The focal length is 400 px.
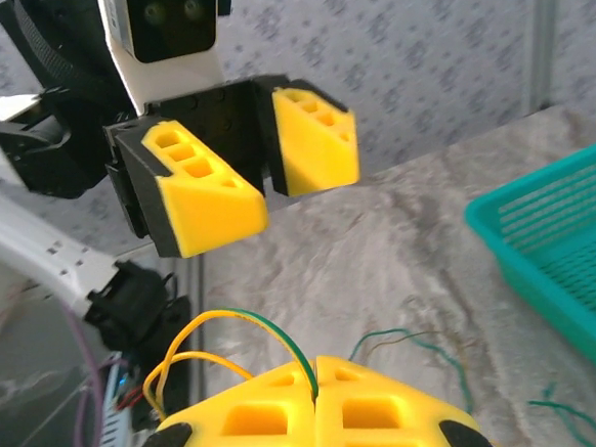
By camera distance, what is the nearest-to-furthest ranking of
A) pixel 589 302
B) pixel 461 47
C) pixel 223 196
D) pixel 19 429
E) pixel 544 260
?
1. pixel 223 196
2. pixel 589 302
3. pixel 544 260
4. pixel 19 429
5. pixel 461 47

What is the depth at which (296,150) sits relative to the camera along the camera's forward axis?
0.202 m

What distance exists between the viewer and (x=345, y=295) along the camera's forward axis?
53.5 centimetres

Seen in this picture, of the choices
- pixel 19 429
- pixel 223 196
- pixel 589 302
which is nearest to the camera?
pixel 223 196

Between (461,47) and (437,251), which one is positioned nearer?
(437,251)

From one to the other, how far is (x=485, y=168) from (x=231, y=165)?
1.824ft

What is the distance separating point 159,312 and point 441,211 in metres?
0.423

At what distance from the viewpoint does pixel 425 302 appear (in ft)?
1.592

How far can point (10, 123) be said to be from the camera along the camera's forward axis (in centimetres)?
29.7

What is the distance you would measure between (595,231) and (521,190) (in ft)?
0.426

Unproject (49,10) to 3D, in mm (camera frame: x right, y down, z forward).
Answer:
(-134, -115, 218)

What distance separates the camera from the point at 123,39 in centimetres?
17.6

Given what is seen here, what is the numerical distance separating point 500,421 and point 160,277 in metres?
0.399

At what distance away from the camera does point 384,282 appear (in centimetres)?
53.0

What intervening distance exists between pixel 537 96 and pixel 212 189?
84.5 centimetres

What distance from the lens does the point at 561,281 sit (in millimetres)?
445

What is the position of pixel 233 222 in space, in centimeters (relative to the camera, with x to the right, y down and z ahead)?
(-2.3, 0.0, 14.7)

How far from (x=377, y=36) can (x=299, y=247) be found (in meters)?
0.379

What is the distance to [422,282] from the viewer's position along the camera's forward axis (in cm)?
51.0

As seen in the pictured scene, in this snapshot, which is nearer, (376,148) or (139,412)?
(139,412)

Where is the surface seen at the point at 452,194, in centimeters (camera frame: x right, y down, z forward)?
(24.4, -4.5, 62.5)

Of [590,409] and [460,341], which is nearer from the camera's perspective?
[590,409]

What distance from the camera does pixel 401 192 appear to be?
669 mm
